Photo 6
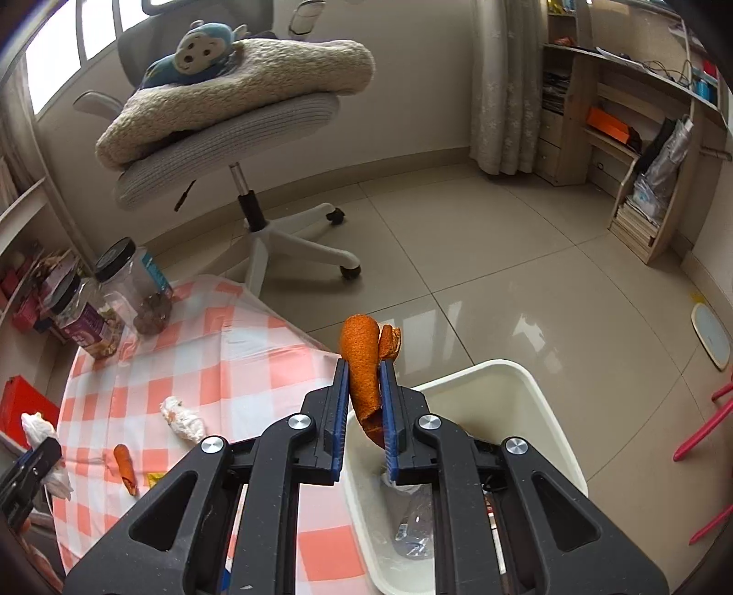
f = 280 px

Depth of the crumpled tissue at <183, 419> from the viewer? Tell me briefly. It's 0.261 metres away.
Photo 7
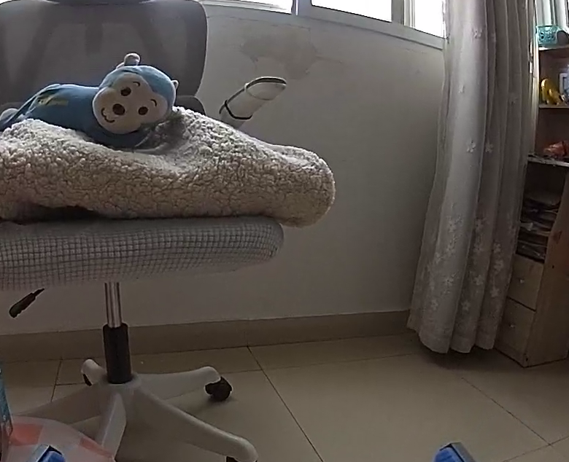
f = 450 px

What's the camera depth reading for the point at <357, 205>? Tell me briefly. About 1.477 metres from the camera.
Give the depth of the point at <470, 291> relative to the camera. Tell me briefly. About 1.331 metres.
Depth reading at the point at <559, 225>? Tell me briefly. Roughly 1.311 metres.
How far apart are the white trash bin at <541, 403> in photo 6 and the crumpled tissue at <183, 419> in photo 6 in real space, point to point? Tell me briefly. Somewhere around 0.404 metres.
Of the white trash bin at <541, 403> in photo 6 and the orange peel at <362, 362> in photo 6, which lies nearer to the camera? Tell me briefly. The orange peel sits closer.
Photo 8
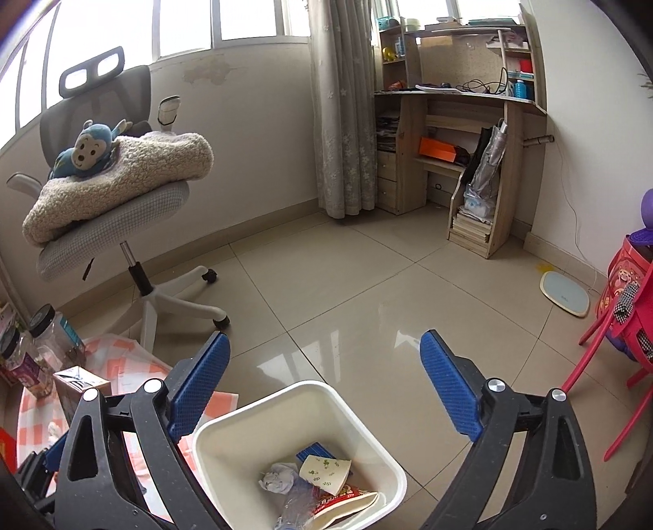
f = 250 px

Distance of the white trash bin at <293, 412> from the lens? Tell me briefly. Somewhere near 0.334 metres.
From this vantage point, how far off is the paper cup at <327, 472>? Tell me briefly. The paper cup at <327, 472> sits about 0.332 metres away.
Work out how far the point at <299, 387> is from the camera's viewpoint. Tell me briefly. Close to 0.328 metres.
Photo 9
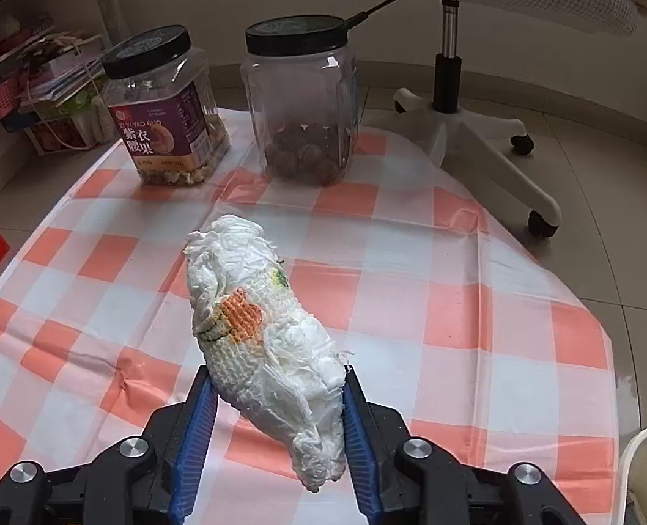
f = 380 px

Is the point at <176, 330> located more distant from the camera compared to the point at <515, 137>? No
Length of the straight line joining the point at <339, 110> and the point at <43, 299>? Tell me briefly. I get 0.349 metres.
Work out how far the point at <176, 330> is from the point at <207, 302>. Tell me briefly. 0.192 metres or so.
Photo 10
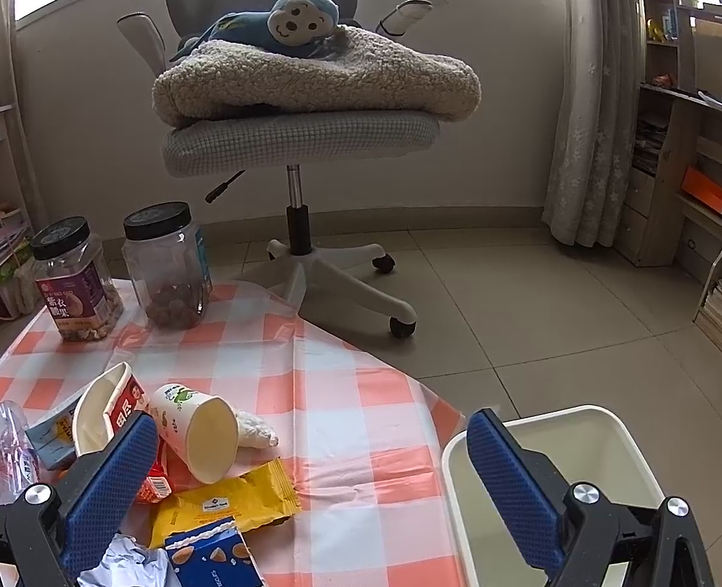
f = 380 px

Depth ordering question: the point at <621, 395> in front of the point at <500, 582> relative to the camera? No
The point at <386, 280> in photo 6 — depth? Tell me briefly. Maybe 0.785 metres.
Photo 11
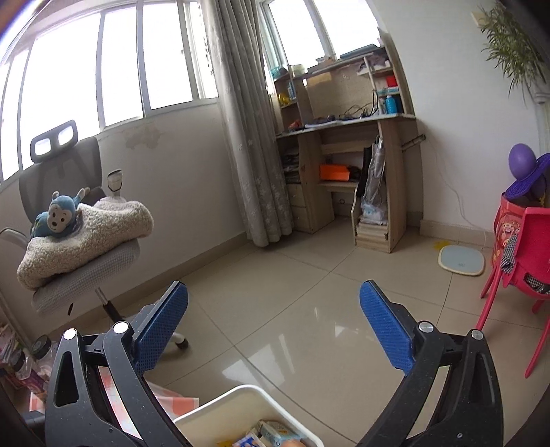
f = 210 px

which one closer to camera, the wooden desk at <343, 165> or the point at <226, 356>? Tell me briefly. The closer one is the point at <226, 356>.
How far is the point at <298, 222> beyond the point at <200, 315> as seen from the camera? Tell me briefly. by 0.602 metres
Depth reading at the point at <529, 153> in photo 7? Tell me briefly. The point at <529, 153> in photo 7 sits about 1.363 metres away.
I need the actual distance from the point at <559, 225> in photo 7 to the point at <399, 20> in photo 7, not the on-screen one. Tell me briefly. Roughly 0.881 metres in a straight line.
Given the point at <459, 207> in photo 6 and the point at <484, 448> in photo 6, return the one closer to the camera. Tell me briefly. The nearer one is the point at <484, 448> in photo 6.
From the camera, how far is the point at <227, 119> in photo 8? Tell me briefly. It's roughly 1.025 metres from the lens.
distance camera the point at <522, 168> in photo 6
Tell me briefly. Maybe 1.067 metres.
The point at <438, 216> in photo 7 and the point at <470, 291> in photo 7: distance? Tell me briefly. Roughly 0.255 metres in a straight line.
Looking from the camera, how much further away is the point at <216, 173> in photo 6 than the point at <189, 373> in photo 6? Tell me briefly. by 0.679 metres
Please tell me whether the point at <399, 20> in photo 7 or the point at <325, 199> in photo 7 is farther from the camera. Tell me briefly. The point at <399, 20> in photo 7 is further away.
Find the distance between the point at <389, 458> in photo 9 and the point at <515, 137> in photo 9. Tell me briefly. Roughly 0.974 metres.
